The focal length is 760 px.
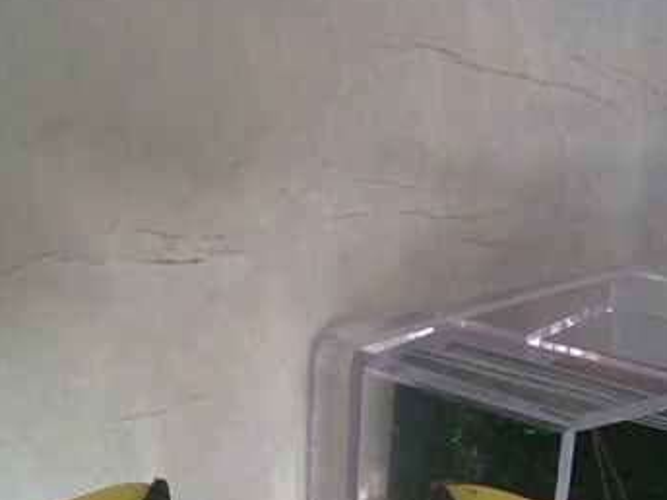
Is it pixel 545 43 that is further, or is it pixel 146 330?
pixel 545 43

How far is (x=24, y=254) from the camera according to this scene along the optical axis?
0.110 m

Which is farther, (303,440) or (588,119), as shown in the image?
(588,119)

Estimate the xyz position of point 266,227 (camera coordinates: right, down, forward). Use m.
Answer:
(-0.012, -0.004, 0.134)

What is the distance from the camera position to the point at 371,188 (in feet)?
0.480

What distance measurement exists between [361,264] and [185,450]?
4.8 centimetres

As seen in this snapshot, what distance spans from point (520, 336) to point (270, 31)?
87 millimetres

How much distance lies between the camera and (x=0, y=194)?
10.6cm

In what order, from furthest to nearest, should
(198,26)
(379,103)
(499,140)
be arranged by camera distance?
(499,140) > (379,103) > (198,26)

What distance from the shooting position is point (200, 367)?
0.133 meters

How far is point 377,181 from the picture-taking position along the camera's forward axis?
14.7 centimetres

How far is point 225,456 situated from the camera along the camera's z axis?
0.463 feet

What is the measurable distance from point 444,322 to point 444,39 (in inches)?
2.35

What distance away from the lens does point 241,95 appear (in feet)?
0.412

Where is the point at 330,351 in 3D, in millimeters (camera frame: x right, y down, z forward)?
(-1, 20, 150)

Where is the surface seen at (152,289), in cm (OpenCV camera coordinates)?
(-3.0, 0.7, 12.4)

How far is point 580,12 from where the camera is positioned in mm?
170

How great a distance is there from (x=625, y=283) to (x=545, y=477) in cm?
9.0

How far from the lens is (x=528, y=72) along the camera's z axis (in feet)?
0.540

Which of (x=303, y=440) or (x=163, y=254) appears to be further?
(x=303, y=440)

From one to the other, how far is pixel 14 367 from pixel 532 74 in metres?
0.119

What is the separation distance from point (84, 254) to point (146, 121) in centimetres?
2.3

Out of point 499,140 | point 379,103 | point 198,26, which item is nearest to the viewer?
point 198,26
